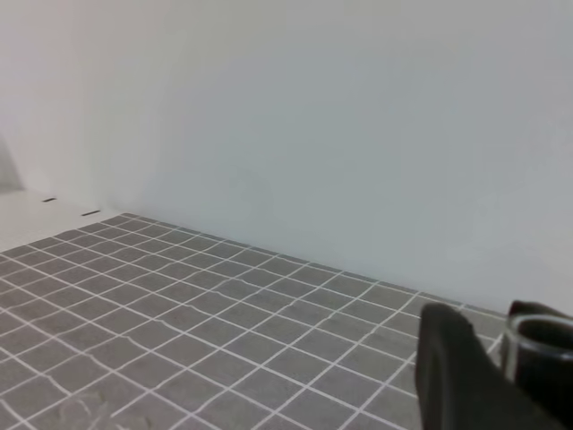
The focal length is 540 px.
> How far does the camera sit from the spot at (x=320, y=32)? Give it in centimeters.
The spot at (x=320, y=32) sits about 56.7 cm away.
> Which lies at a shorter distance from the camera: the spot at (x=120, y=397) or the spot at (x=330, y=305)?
I'd say the spot at (x=120, y=397).
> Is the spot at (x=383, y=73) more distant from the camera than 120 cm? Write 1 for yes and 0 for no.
0
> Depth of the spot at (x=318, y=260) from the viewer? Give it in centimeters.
The spot at (x=318, y=260) sits about 66.4 cm away.
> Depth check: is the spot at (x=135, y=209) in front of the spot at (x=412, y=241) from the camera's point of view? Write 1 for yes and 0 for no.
0
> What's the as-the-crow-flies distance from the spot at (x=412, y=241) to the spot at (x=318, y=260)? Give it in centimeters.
About 12.9 cm.
